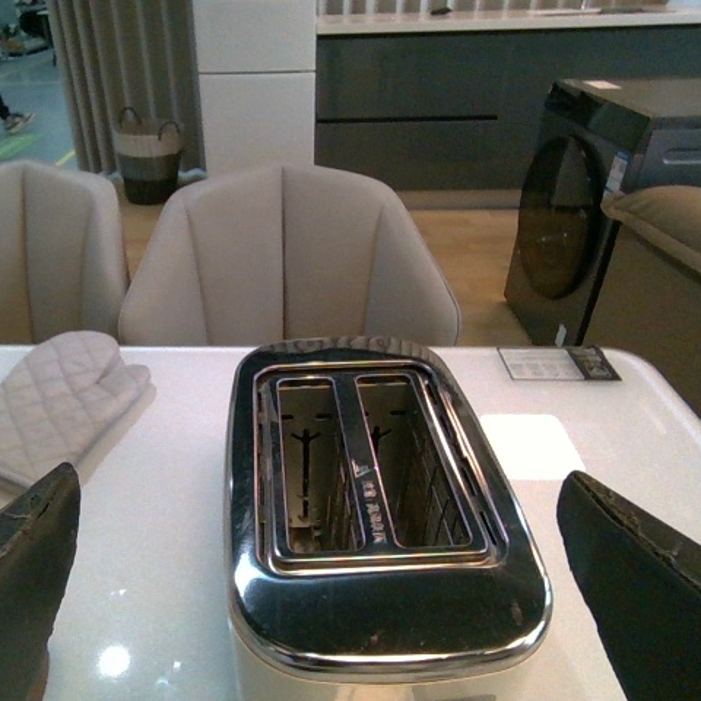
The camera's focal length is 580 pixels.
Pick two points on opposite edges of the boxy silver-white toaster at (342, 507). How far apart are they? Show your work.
Real size ~ 15.1 cm
Opposite edges: (228, 513), (516, 500)
Size in pixels = sqrt((516 - 228)**2 + (513 - 500)**2) = 288 px
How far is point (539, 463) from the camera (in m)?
0.596
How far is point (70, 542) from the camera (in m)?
0.096
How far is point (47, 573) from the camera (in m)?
0.086
